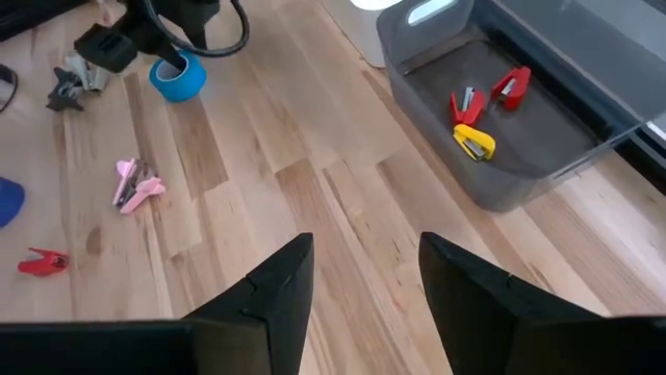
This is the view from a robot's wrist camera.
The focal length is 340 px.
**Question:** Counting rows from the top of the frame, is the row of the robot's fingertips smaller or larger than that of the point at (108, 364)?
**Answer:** The row number is smaller for the robot's fingertips.

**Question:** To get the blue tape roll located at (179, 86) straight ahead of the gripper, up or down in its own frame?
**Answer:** You'd move up.

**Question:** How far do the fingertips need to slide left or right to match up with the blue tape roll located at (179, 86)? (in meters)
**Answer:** Just about 0.198 meters left.

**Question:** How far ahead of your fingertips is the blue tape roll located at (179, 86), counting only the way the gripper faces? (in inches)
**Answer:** Looks like 12.3 inches.

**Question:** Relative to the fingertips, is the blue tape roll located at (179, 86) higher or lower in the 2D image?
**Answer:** The blue tape roll located at (179, 86) is higher in the 2D image.

